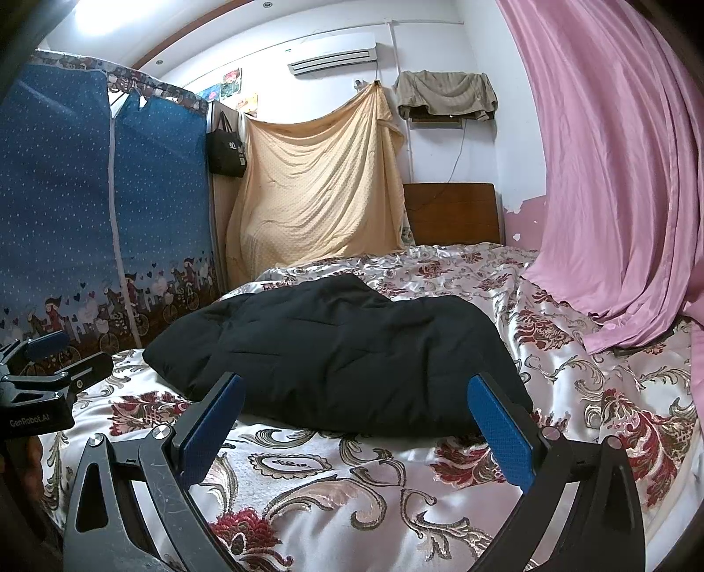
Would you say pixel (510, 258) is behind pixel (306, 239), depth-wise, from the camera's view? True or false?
false
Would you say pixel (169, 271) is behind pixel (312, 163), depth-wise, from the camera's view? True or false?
false
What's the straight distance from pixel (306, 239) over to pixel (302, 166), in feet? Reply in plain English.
Approximately 2.1 ft.
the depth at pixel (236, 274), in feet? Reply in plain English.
Estimated at 5.4 ft.
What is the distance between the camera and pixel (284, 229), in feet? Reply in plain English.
That's 5.2 ft.
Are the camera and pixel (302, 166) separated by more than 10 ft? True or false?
false
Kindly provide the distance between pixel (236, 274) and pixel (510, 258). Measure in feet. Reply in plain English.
Estimated: 5.2 ft.
